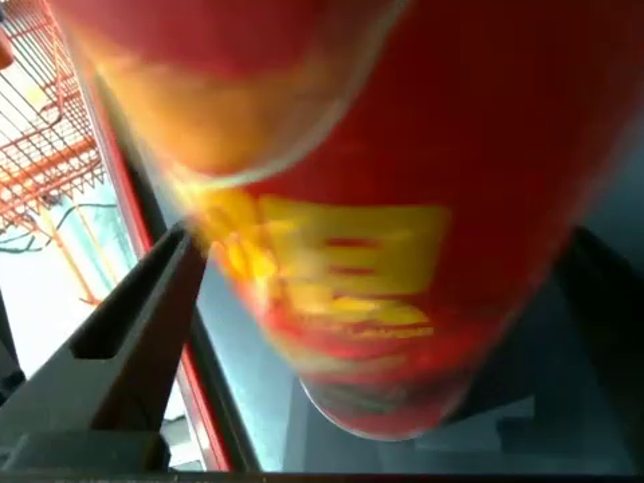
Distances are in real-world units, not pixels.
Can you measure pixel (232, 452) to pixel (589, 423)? Best guess: 0.134 m.
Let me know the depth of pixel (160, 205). Depth: 0.223 m.
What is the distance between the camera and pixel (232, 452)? 0.165 m or so.
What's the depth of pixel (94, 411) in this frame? Around 0.068 m.
